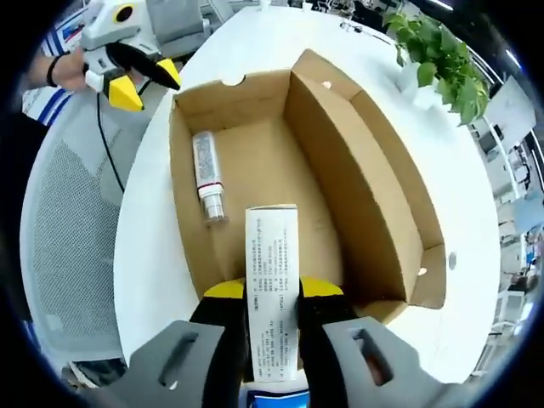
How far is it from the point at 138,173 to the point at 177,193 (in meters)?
0.165

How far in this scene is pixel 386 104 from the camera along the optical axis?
0.317 m

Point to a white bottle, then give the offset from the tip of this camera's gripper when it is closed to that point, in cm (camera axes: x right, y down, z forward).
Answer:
[206, 174], offset (-8.5, -8.5, 6.4)

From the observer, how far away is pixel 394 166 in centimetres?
23.0

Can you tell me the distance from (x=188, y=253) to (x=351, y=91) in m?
0.330

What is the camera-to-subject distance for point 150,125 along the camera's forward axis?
250 millimetres

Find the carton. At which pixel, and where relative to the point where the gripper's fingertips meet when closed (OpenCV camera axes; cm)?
(272, 280), offset (-1.1, -1.3, -4.0)

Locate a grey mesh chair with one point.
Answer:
[68,246]

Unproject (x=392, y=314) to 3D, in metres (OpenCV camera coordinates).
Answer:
(0.099, 0.093, 0.101)

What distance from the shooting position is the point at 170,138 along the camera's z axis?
0.138 metres

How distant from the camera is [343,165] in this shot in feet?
0.533

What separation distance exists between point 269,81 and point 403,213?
0.766ft

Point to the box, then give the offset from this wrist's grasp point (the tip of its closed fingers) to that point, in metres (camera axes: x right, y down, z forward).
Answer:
(365, 195), offset (0.071, -0.060, 0.016)

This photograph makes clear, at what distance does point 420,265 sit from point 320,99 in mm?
237

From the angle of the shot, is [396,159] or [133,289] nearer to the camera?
[133,289]

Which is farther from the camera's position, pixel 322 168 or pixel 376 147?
pixel 376 147

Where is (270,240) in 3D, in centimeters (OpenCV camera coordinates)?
(-0.1, 2.1, 9.2)

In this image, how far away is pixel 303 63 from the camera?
0.580ft

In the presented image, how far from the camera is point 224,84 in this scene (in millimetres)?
173

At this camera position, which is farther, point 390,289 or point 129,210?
point 129,210

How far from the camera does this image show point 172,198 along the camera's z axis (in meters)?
0.211
